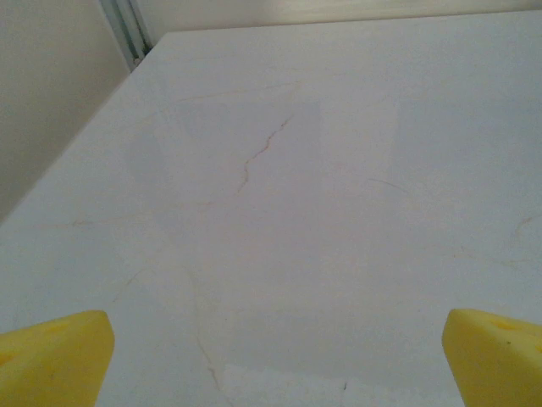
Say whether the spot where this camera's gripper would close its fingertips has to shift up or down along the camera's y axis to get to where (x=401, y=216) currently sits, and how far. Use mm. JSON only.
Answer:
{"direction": "up", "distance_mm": 26}

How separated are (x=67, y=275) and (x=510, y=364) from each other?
0.23 metres

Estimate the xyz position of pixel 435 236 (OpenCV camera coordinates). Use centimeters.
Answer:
(10.0, 2.1, 20.3)

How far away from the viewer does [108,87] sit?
45.2cm

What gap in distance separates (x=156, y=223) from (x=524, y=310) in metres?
0.23

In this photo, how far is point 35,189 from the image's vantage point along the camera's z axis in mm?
278

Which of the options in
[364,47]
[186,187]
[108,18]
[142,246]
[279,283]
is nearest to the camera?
[279,283]

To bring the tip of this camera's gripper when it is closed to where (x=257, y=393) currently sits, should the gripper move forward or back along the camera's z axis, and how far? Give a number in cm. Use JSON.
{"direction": "forward", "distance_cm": 6.3}

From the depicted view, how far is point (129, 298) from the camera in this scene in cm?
19.9

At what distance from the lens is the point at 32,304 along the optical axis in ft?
0.67

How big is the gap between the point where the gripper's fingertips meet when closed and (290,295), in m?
0.10

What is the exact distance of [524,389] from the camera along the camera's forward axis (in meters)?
0.07

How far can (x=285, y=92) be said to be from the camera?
33.4 centimetres

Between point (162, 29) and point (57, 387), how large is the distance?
0.52 meters

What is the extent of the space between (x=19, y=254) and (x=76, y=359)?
0.664ft

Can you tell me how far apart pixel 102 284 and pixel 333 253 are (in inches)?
5.74

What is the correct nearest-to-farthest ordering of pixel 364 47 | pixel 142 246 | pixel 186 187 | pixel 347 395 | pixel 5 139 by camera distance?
pixel 347 395
pixel 142 246
pixel 186 187
pixel 5 139
pixel 364 47

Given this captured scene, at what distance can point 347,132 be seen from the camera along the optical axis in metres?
0.28

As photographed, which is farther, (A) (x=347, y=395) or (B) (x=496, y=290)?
(B) (x=496, y=290)

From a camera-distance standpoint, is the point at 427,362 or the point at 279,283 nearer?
the point at 427,362

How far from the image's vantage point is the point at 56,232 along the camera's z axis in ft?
0.80

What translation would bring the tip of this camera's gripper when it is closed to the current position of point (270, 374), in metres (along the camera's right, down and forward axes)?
(-0.002, 0.049, 0.068)

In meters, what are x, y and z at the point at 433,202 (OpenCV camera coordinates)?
(0.107, -0.001, 0.220)

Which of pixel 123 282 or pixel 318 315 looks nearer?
pixel 318 315

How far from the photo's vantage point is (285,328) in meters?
0.18

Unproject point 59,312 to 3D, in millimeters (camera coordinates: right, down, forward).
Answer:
(-127, 66, 198)

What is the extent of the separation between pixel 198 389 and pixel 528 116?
1.020 ft
